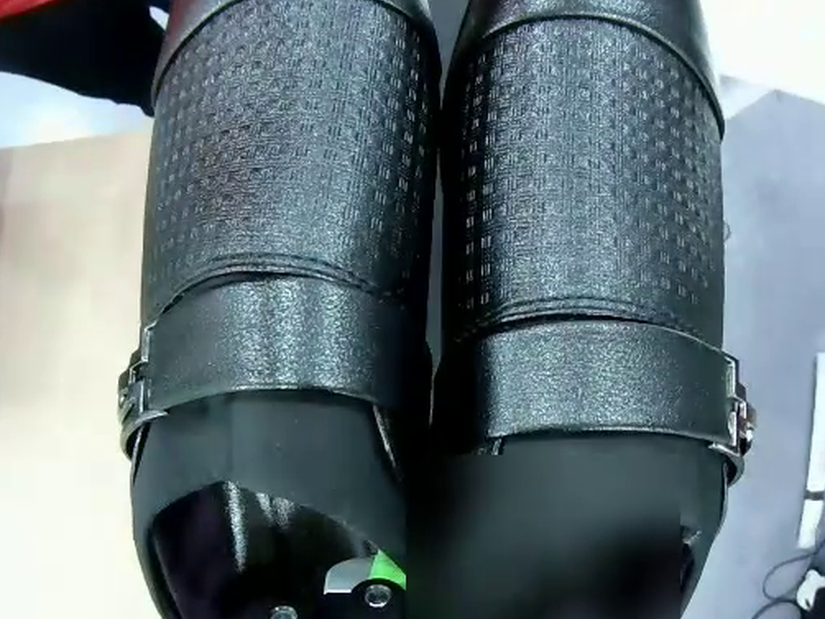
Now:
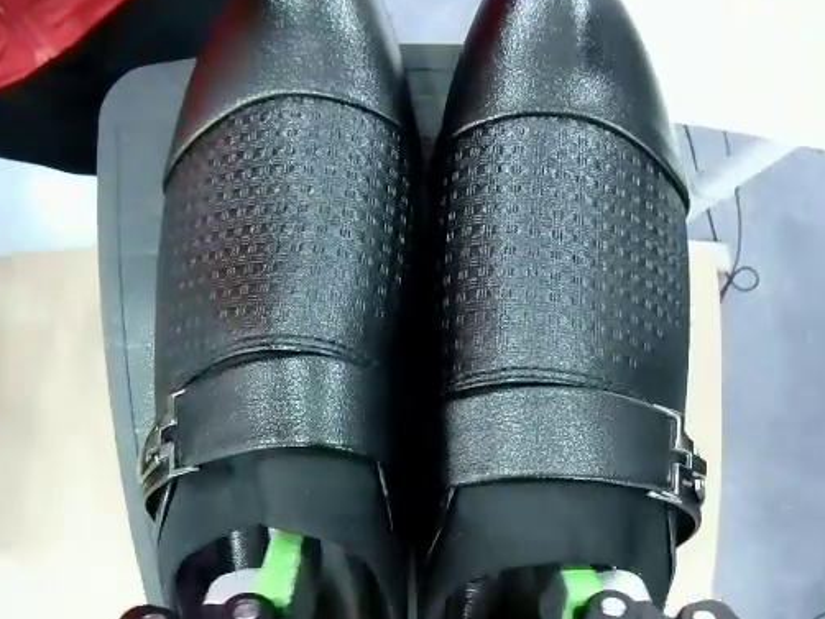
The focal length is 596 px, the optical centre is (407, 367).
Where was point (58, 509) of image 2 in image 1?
[88, 359]
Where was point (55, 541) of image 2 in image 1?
[82, 388]
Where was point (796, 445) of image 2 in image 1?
[762, 394]
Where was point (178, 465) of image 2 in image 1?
moved
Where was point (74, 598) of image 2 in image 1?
[96, 442]
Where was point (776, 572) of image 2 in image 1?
[739, 515]
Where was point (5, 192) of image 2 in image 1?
[11, 122]
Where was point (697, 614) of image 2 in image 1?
on the gripper
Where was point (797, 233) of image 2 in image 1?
[771, 193]
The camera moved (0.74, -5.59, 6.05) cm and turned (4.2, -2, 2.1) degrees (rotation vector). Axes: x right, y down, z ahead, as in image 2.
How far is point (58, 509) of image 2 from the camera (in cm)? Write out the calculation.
Same point in image 1: (88, 359)
Lens distortion: too large to triangulate
Estimated depth ≈ 30.6 cm
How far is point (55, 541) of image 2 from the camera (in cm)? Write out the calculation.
Same point in image 1: (82, 388)
Lens distortion: too large to triangulate
Estimated depth ≈ 30.5 cm
